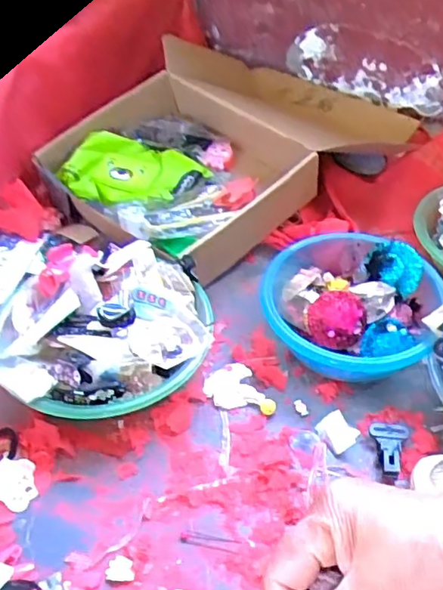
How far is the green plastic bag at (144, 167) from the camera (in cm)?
87.7
